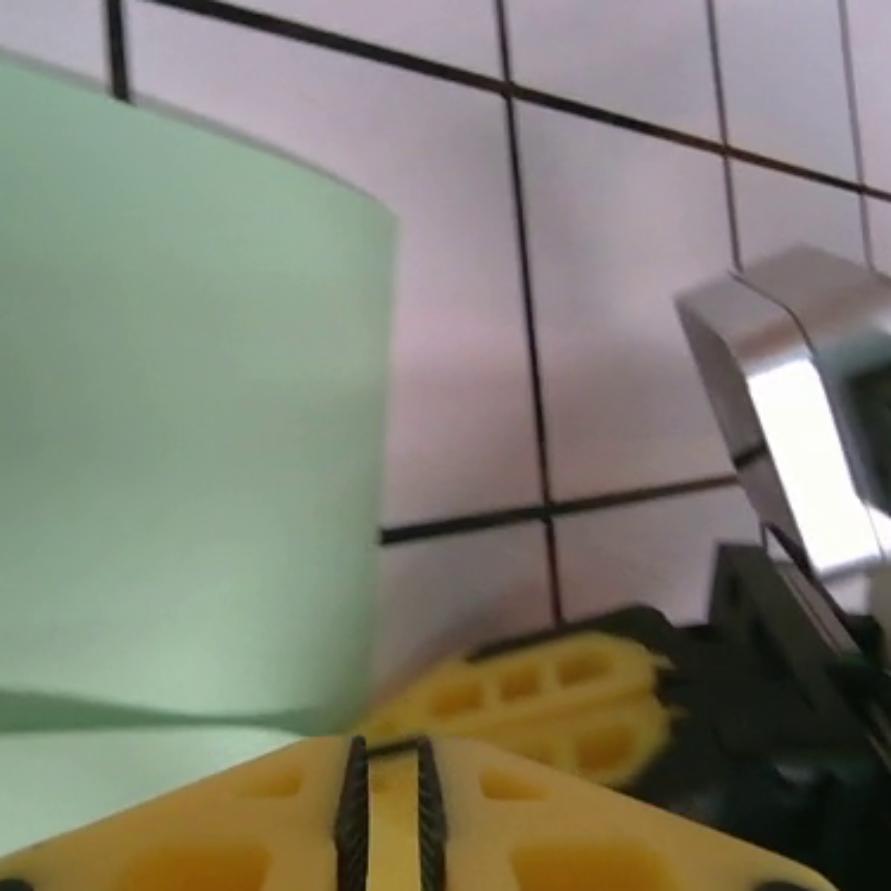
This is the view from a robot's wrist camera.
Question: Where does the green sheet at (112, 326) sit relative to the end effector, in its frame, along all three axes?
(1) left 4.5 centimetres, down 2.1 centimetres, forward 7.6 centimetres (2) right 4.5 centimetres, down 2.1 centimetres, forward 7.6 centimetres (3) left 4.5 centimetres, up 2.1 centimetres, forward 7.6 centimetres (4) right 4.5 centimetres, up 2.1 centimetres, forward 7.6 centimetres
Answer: (3) left 4.5 centimetres, up 2.1 centimetres, forward 7.6 centimetres

